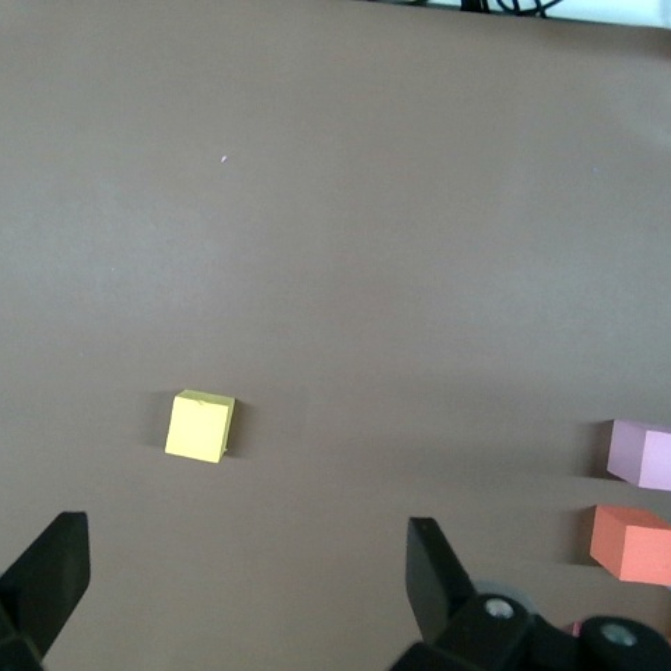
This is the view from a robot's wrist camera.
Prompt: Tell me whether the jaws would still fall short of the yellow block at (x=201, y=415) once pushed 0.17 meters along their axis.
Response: yes

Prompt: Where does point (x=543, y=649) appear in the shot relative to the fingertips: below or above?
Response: below

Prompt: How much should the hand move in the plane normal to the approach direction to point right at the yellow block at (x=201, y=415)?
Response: left: 0.077 meters and down: 0.054 meters

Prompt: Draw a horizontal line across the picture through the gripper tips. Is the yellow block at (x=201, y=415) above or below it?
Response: above

